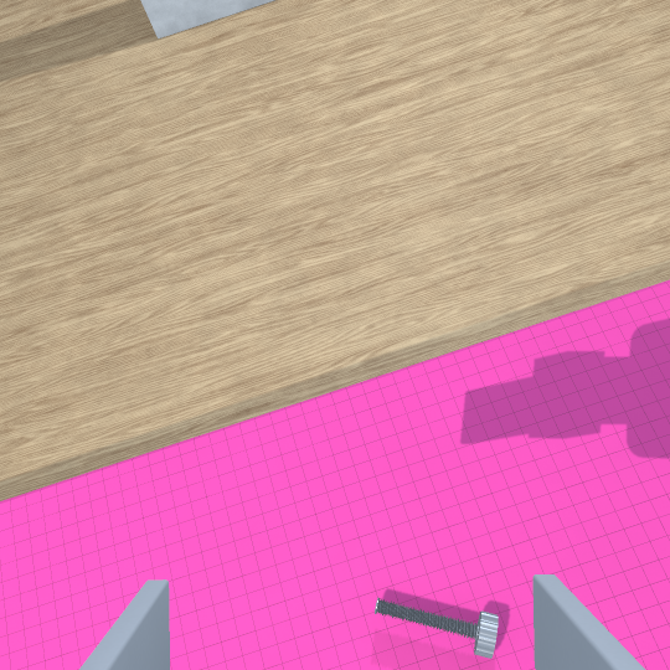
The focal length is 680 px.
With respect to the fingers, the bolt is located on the right.
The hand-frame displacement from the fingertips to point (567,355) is 0.125 metres to the right, 0.056 metres up and 0.219 metres forward.
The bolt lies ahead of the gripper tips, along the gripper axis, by 0.163 metres.
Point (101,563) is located 0.248 metres from the end effector's fingertips.
